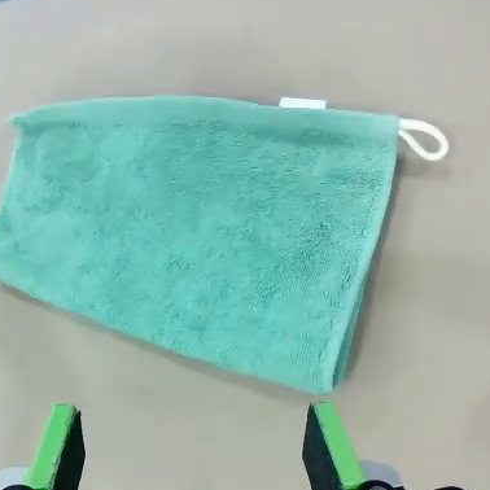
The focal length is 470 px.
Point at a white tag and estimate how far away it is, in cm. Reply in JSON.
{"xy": [288, 103], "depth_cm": 29.1}
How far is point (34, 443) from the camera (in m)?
0.41
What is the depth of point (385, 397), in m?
0.25
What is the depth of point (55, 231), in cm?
38.6
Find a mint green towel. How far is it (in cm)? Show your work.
Location: (208, 226)
Edge pixels: (154, 342), (217, 99)
Apparent size = √((217 - 154)² + (342 - 99)²) = 251 px
Actual size ≈ 17.4 cm
Depth = focal length × actual size / apparent size = 470 × 17.4 / 251 = 32.6 cm
